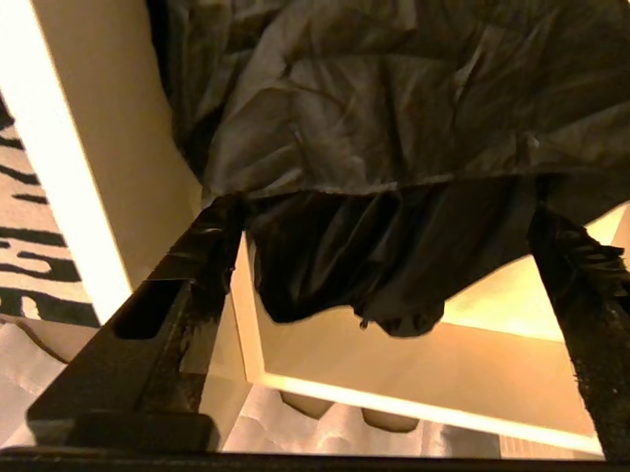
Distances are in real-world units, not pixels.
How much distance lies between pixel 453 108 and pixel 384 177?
27mm

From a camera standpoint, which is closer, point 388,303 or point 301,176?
point 301,176

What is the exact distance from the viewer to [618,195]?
141 millimetres

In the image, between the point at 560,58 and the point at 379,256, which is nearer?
the point at 560,58

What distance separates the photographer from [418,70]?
0.108 m

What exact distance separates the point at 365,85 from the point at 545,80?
4.9 centimetres

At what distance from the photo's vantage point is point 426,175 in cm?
11.7

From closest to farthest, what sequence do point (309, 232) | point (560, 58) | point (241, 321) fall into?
point (560, 58), point (309, 232), point (241, 321)

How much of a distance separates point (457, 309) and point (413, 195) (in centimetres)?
14.2

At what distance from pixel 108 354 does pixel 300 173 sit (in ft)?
0.213

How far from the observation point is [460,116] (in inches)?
4.44

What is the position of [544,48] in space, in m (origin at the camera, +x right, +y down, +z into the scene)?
(0.059, -0.049, 0.104)

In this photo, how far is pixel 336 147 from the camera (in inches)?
4.44

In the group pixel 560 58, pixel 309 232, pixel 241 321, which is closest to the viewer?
pixel 560 58

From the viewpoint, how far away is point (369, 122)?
0.360ft

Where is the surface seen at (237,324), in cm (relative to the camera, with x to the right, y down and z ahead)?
(-4.0, 4.6, 22.4)

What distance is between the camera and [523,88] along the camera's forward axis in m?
0.109

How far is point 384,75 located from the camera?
0.354 ft

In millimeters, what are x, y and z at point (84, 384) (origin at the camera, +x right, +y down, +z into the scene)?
(-36, 24, 70)

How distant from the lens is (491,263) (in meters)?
0.166

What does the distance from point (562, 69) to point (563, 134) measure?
0.018 meters

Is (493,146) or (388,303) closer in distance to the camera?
(493,146)

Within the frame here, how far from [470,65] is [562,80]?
2.6 cm
